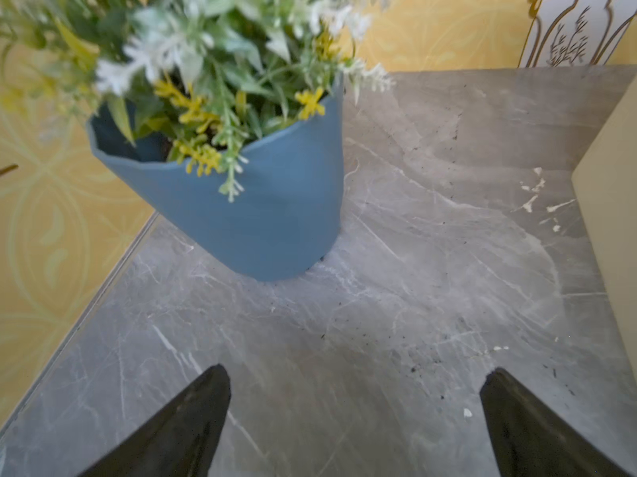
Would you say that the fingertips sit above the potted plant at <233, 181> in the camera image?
No.
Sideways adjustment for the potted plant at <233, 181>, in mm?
46 millimeters to the left to line up with the potted plant at <233, 181>.
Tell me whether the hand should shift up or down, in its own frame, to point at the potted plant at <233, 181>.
In the gripper's frame, pointing straight at the potted plant at <233, 181> requires the gripper to move up.
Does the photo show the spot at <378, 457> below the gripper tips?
Yes.
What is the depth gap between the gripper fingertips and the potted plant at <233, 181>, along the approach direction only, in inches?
Estimated 1.6 inches.
